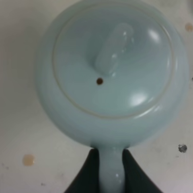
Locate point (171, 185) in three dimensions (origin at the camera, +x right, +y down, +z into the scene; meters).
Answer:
(0.082, 0.098, 0.266)

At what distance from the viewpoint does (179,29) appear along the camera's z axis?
0.954 feet

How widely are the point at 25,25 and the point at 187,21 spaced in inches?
7.51

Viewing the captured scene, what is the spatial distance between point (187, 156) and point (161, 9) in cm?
17.5

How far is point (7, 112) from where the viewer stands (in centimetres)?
27.6

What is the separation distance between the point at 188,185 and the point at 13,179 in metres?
0.19

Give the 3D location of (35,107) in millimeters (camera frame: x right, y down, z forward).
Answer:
(-69, 12, 277)

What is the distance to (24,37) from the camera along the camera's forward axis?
287 millimetres

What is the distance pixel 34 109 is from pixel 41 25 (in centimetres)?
9.9

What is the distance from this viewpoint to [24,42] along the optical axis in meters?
0.29

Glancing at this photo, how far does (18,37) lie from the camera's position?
0.29 metres

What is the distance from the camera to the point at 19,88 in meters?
0.28

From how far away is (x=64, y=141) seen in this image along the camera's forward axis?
27.2cm

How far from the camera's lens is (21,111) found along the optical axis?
27.6 cm

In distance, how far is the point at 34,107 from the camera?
0.907ft

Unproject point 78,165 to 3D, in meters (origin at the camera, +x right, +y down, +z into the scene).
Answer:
(-0.020, 0.076, 0.269)

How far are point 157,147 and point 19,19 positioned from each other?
21.6 centimetres

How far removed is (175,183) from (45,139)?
0.15m
